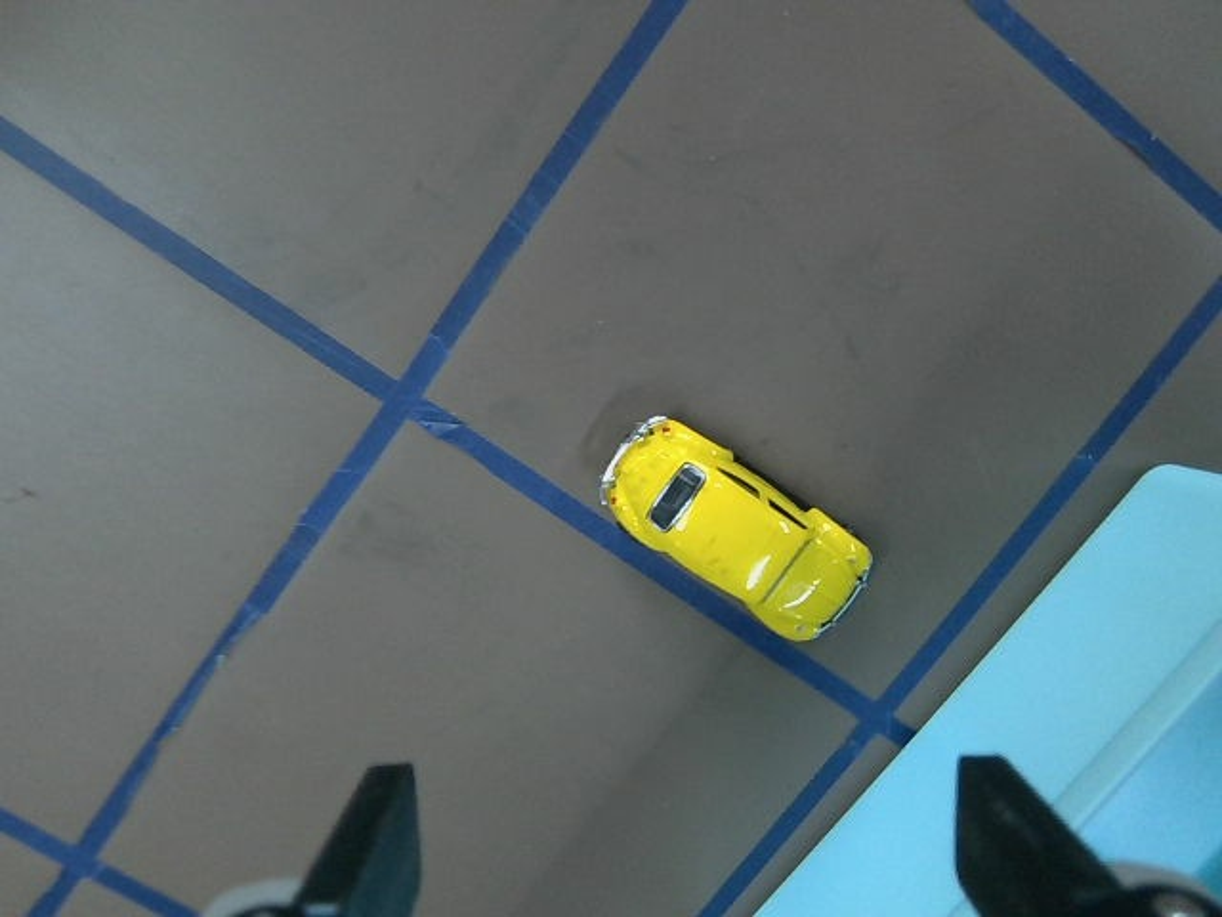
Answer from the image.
What would a ruler say the yellow beetle car is, lengthwise? A rough figure will do.
approx. 0.11 meters

how wide would u say the yellow beetle car is
A rough figure will do.
approx. 0.04 meters

